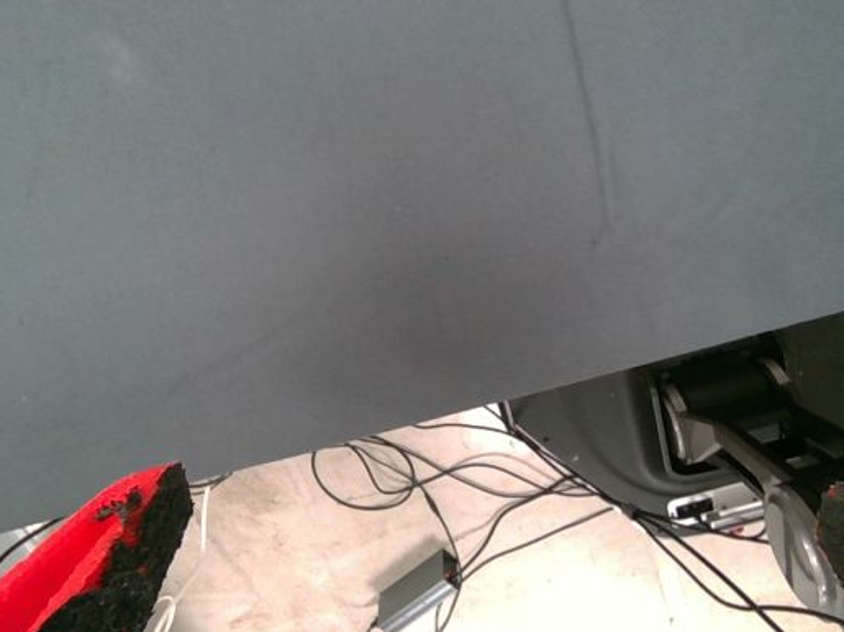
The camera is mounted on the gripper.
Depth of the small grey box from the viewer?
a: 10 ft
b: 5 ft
b
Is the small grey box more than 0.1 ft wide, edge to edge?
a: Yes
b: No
a
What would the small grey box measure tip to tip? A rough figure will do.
1 ft
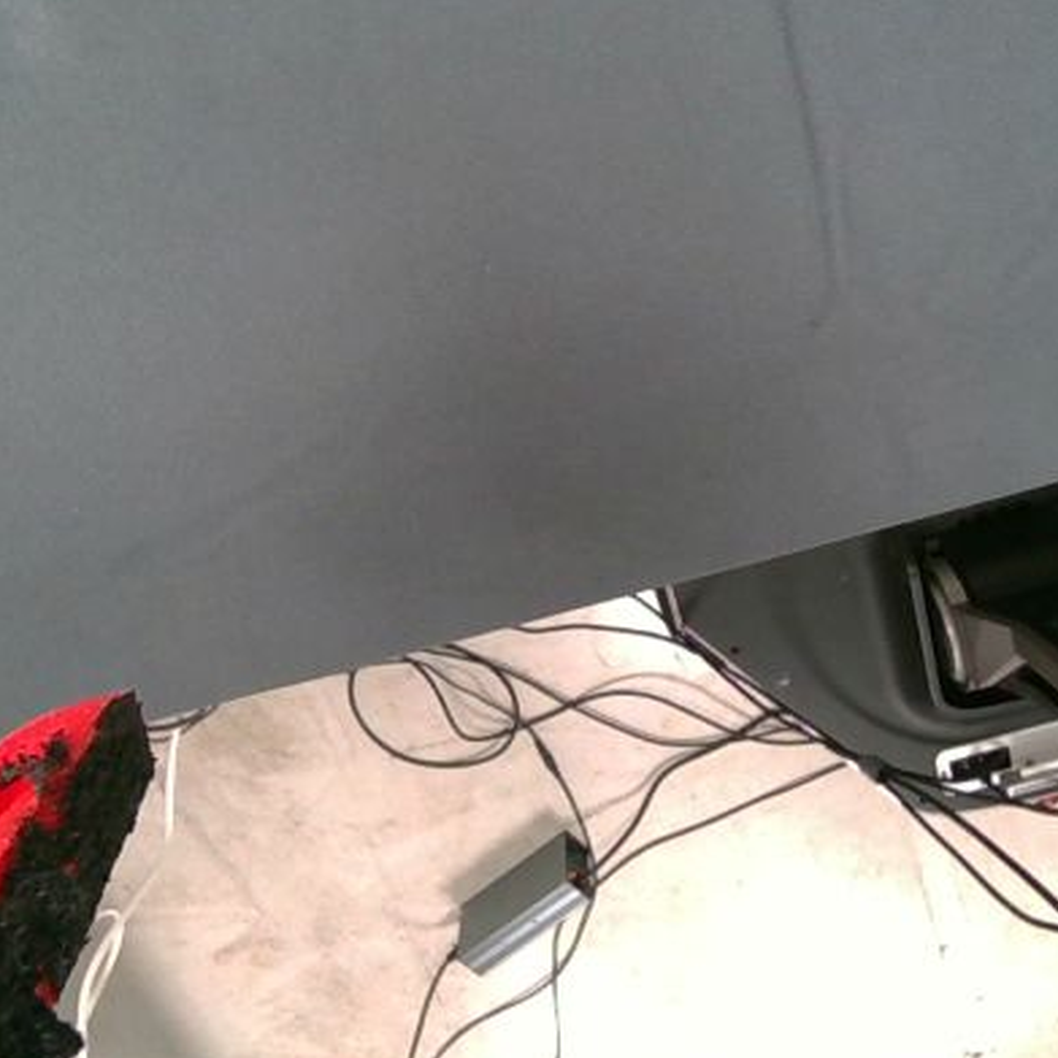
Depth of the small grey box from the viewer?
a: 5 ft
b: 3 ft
a
